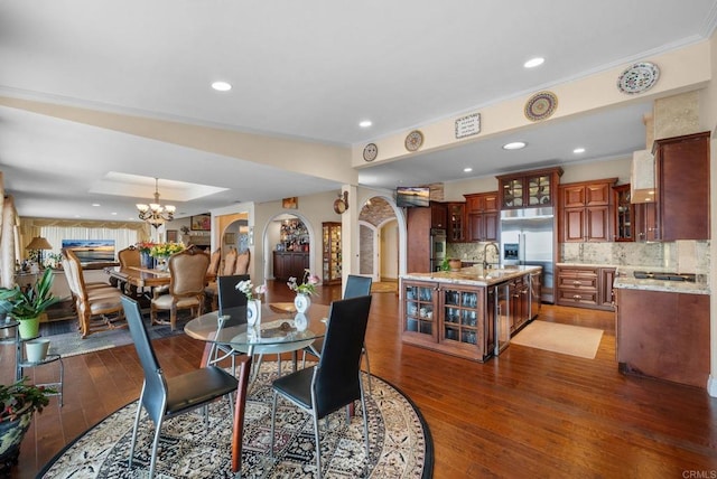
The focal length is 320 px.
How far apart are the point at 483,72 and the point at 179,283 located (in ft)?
14.8

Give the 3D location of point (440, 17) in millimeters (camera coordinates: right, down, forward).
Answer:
(529, -1430, 2047)

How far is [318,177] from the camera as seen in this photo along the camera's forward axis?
4.86 meters

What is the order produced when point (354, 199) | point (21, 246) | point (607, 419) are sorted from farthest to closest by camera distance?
1. point (21, 246)
2. point (354, 199)
3. point (607, 419)

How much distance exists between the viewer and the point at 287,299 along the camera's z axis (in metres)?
7.10

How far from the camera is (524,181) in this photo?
6.21 metres

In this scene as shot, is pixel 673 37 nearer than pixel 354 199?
Yes

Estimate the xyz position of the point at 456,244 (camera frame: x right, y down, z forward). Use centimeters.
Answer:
(235, 12, 764)

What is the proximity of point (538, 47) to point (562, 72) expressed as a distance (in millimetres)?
598

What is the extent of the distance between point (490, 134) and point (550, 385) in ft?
8.32

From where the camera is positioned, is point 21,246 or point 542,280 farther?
point 21,246

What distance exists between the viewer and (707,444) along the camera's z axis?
6.41ft

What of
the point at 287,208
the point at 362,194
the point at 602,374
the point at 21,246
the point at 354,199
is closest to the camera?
the point at 602,374

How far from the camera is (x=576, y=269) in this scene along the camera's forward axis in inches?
225

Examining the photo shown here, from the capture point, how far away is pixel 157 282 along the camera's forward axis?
4535 millimetres

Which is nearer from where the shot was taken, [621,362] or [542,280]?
[621,362]

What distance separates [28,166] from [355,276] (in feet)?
16.3

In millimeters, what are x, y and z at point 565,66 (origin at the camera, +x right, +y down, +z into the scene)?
(1764, -1477, 2717)

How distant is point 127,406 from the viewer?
241 cm

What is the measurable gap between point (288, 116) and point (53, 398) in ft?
10.9

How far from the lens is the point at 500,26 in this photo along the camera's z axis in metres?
2.14

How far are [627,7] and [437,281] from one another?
265 centimetres

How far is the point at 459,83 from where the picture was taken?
296 centimetres
